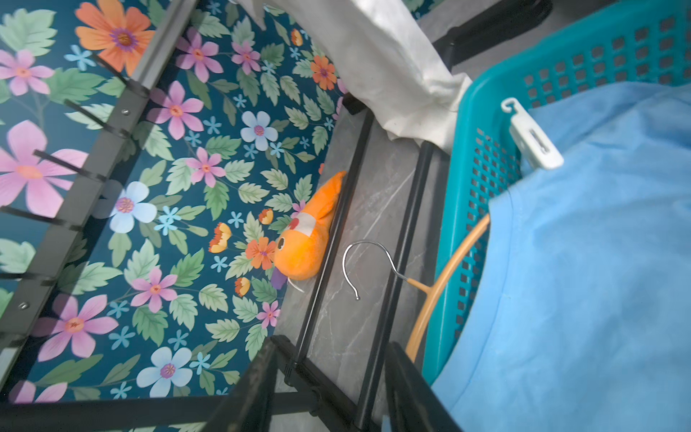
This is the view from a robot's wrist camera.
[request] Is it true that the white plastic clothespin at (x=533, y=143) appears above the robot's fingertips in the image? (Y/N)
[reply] Y.
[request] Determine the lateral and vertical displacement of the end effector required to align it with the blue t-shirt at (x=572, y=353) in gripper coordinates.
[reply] The alignment correction needed for the blue t-shirt at (x=572, y=353) in the gripper's frame is 0.153 meters to the right and 0.054 meters down.
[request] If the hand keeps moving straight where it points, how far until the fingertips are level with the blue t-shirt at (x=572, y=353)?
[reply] Something like 0.038 meters.
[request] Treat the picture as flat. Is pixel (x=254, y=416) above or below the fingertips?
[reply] Pixel (x=254, y=416) appears below the fingertips in the picture.
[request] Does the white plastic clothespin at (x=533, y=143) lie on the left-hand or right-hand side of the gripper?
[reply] Should be right.
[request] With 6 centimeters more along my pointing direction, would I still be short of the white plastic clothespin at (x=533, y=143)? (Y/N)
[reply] Y
